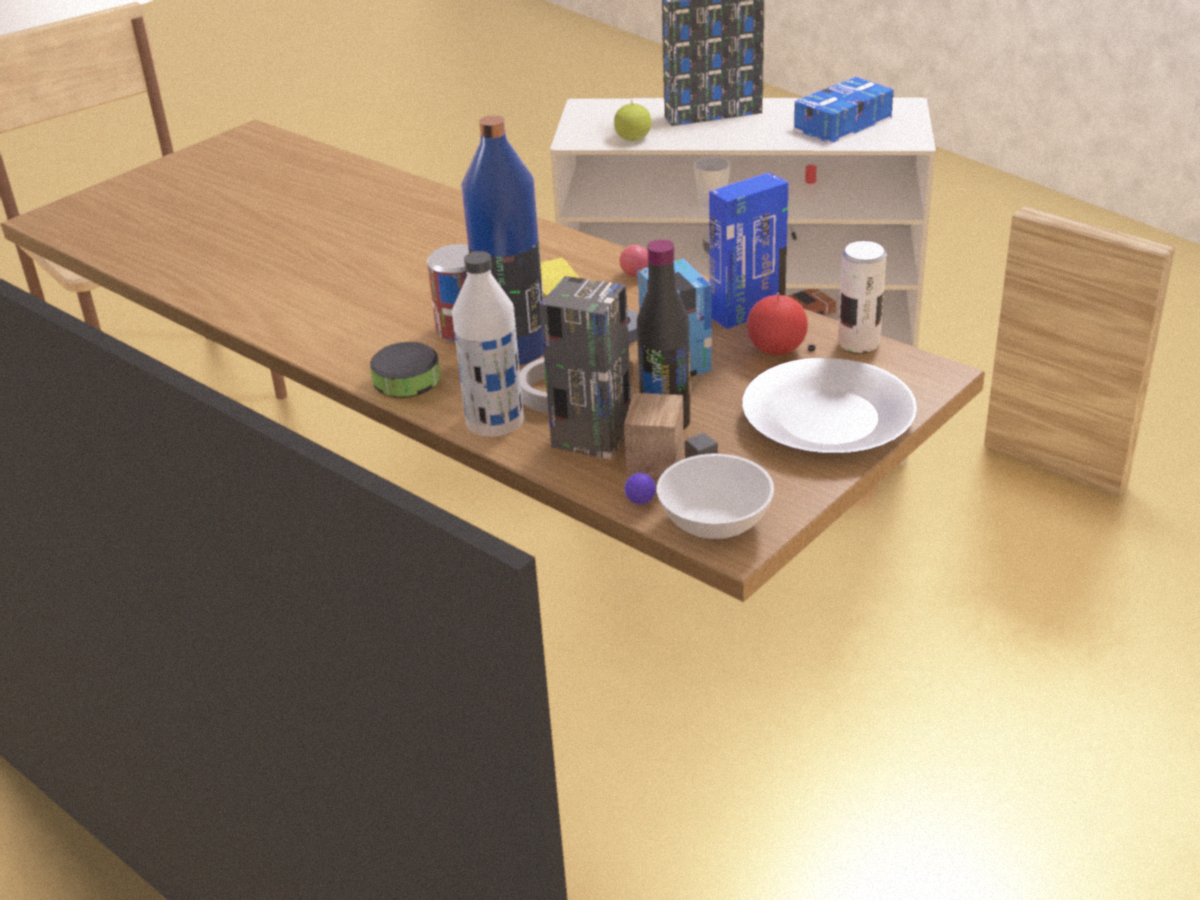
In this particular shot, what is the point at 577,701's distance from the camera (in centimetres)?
257.8

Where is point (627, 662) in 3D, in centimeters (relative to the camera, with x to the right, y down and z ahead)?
(5.0, 38.6, 265.3)

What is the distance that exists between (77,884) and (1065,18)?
3.207 metres

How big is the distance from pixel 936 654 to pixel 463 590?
63.00 inches

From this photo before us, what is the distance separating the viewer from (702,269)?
2958 millimetres

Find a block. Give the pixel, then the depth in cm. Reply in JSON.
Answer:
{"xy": [653, 433], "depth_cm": 160.6}

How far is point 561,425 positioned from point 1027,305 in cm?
154.9

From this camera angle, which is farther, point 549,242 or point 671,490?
point 549,242

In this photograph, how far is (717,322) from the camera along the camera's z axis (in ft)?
6.285

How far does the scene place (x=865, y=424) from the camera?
66.87 inches

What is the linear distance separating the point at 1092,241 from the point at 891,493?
25.42 inches

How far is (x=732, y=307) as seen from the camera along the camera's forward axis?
1886 millimetres

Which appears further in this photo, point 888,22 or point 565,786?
point 888,22

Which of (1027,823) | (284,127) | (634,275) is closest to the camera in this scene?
(634,275)

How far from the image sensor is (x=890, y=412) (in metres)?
1.706

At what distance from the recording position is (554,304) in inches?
62.35

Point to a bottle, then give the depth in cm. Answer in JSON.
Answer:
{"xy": [506, 229], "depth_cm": 174.3}

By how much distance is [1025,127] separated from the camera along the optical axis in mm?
4157

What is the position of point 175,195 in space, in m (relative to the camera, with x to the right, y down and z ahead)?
(-0.677, -0.406, 2.327)
